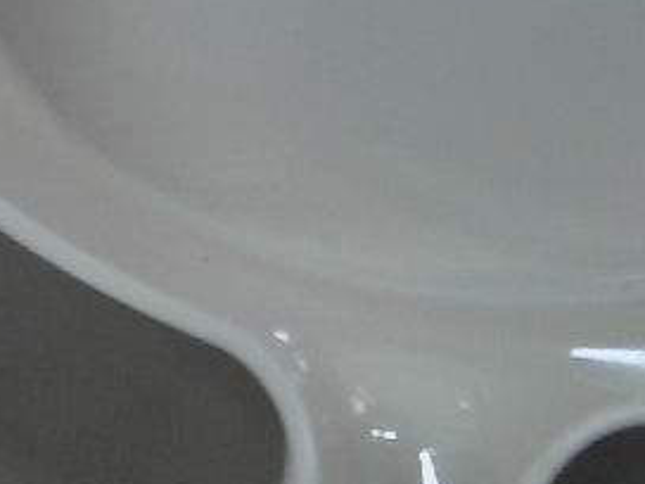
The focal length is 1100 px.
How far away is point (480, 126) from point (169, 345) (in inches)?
2.66

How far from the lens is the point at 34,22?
0.632ft

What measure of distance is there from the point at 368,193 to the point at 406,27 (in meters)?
0.03

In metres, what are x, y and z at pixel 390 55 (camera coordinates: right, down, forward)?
(0.012, -0.033, 0.198)

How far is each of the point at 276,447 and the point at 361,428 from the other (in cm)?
2.4

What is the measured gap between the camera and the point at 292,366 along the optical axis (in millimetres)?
178

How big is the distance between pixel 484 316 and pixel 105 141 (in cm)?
7.4

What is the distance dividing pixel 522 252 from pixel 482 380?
0.02 metres

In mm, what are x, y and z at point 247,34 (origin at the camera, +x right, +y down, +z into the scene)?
(-13, -36, 196)

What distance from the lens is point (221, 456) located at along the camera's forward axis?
0.654 feet

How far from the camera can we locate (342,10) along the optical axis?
198 millimetres

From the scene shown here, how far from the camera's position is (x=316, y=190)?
19.6 cm

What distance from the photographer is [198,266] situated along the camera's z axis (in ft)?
0.62

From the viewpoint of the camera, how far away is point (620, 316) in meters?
0.20

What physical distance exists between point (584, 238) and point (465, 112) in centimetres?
3.0

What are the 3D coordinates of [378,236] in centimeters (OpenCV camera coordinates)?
(1.0, -0.1, 19.6)

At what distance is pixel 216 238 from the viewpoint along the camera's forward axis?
0.19 meters

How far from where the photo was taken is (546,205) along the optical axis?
200 millimetres
